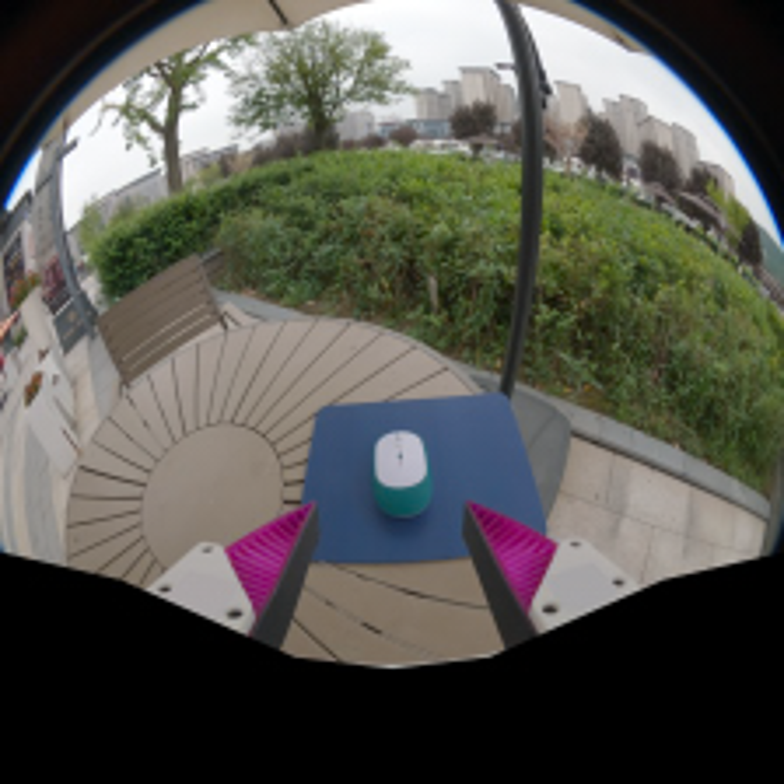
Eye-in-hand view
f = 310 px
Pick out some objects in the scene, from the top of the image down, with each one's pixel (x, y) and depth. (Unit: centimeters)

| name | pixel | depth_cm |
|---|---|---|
| brown slatted chair | [176, 306] | 83.7 |
| blue mouse pad | [477, 449] | 34.2 |
| white and teal mouse | [400, 460] | 30.7 |

